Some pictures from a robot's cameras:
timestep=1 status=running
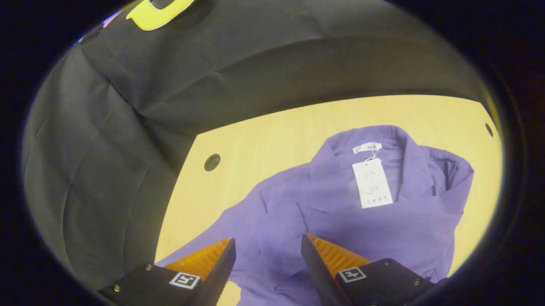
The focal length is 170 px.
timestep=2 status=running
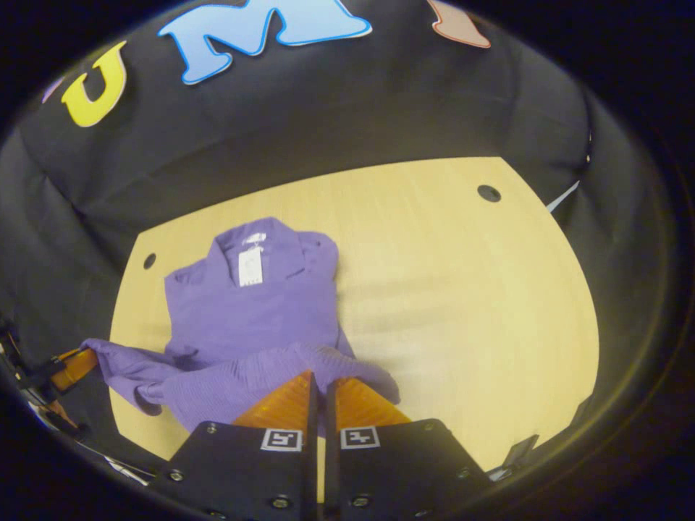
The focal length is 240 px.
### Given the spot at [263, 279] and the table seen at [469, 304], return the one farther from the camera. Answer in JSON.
{"estimate": "spot at [263, 279]"}

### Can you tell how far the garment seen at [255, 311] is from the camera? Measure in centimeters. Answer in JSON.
{"estimate_cm": 35.3}

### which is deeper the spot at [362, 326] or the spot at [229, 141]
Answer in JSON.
{"estimate": "spot at [229, 141]"}

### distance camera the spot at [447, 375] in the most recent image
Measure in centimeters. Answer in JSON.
{"estimate_cm": 27.1}

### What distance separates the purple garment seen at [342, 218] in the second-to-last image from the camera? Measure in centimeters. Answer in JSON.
{"estimate_cm": 19.6}

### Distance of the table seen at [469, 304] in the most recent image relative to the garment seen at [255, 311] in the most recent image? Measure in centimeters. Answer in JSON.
{"estimate_cm": 34.6}

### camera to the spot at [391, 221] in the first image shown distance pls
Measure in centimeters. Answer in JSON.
{"estimate_cm": 15.5}

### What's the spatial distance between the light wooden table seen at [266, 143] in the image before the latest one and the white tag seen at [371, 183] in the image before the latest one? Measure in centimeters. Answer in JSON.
{"estimate_cm": 26.3}

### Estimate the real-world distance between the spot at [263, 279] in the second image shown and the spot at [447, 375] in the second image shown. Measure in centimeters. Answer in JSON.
{"estimate_cm": 35.5}

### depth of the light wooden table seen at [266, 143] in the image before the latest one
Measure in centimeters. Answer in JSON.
{"estimate_cm": 40.2}

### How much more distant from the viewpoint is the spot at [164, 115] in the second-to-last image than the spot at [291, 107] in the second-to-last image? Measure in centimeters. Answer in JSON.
{"estimate_cm": 11.5}

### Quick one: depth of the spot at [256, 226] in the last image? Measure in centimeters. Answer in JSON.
{"estimate_cm": 46.3}

